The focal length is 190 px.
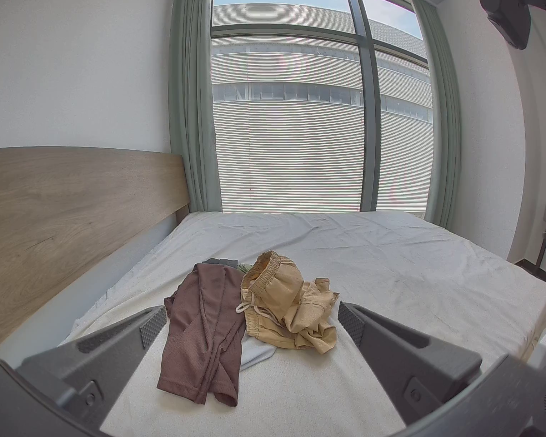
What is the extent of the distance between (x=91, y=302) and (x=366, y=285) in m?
0.940

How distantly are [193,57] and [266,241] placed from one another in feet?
4.733

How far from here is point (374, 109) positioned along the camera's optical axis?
1402mm

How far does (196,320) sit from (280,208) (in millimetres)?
1325

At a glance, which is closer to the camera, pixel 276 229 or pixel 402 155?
pixel 276 229

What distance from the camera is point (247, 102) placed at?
1.383 m

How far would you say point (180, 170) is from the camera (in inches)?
49.57

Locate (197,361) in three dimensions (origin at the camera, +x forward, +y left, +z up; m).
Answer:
(0.278, 0.134, -0.273)

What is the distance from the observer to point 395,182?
1617 mm

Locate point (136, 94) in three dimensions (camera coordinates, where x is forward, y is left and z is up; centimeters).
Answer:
(72.0, 72.8, 68.8)

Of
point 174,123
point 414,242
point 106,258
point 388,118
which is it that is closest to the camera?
point 106,258

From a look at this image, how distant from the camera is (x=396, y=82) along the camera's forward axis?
1.379 metres

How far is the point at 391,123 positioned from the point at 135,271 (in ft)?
7.106

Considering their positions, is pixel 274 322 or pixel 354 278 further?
pixel 354 278

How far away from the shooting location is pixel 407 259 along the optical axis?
2.471ft

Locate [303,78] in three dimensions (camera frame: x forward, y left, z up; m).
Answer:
(1.379, -0.297, 1.216)

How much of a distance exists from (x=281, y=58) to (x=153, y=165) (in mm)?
1417

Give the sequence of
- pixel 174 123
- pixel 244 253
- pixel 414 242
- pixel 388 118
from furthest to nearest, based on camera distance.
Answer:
1. pixel 388 118
2. pixel 174 123
3. pixel 414 242
4. pixel 244 253

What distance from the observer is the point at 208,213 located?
4.597 ft

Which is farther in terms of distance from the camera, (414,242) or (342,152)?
(342,152)

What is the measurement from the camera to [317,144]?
60.83 inches

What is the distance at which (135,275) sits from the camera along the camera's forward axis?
549mm

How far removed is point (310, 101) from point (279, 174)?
2.294 ft
